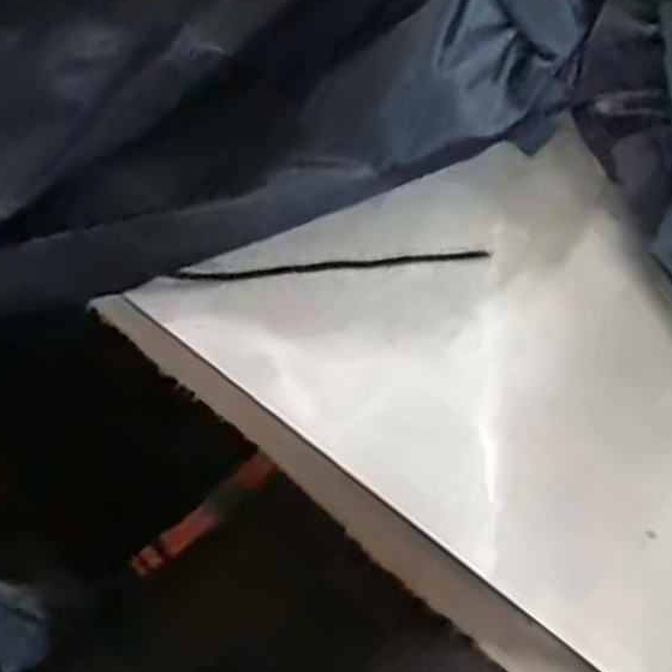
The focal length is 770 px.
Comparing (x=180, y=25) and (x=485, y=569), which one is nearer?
(x=485, y=569)

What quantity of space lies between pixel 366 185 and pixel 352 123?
0.107 feet

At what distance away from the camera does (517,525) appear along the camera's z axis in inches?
14.49

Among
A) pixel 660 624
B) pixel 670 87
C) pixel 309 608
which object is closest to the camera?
pixel 660 624

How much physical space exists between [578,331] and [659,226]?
0.07 metres

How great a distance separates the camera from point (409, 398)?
1.283ft

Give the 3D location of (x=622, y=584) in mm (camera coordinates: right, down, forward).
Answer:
(126, 109, 351)

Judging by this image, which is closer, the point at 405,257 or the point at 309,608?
the point at 405,257

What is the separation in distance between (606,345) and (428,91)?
0.512 ft

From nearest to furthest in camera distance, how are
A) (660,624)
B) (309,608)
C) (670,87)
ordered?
(660,624)
(670,87)
(309,608)

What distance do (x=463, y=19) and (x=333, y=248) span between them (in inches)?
5.23

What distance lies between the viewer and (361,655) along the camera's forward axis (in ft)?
1.82

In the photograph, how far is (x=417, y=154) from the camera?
38.4cm

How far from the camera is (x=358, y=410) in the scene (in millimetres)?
389

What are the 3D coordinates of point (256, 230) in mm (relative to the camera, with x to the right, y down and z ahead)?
(-42, -56, 399)

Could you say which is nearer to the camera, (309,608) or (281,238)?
(281,238)

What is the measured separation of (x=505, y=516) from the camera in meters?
0.37

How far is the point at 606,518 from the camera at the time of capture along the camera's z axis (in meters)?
0.36

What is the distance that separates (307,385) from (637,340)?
0.17m

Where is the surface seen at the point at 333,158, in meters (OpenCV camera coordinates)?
(-0.001, -0.092, 0.391)

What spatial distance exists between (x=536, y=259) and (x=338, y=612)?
1.032 ft

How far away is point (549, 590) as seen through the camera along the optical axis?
0.35 meters

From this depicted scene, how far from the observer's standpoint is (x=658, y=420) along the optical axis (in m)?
0.38
